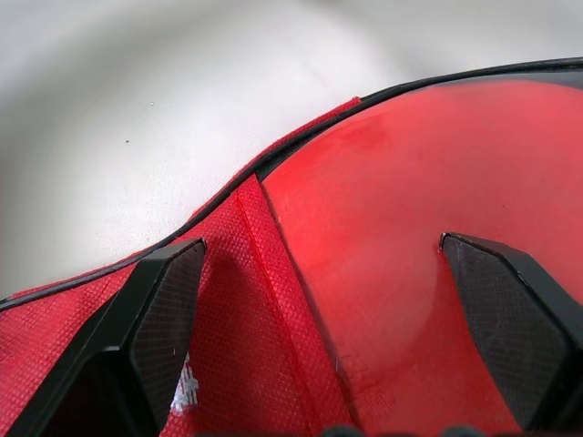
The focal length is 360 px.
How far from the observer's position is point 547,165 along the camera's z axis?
0.11m

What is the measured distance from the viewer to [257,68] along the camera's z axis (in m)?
0.20

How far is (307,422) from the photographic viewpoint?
3.21 inches

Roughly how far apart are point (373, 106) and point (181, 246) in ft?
0.33

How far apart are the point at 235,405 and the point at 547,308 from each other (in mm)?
70

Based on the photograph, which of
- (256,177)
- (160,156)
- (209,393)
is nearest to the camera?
(209,393)

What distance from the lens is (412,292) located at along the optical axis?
0.323ft

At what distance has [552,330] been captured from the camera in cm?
6.2

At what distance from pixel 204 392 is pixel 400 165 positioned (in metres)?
0.09

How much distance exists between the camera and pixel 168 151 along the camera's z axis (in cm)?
17.7

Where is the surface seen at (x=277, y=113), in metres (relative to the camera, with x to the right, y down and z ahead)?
(-0.005, -0.054, 0.182)

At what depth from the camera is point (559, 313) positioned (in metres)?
0.06

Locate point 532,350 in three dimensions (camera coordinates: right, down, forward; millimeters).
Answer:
(46, 25, 66)

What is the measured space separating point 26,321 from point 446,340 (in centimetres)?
12.7

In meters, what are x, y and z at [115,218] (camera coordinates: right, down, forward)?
(-0.077, 0.000, 0.160)

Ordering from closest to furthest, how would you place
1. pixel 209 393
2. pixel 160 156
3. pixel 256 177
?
pixel 209 393, pixel 256 177, pixel 160 156

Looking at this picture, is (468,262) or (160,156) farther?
(160,156)

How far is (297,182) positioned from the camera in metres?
0.12

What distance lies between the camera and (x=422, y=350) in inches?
3.55

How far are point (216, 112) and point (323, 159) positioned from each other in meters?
0.09

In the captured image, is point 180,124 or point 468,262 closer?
point 468,262

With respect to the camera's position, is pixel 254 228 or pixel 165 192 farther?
pixel 165 192

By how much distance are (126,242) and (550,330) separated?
0.15 metres
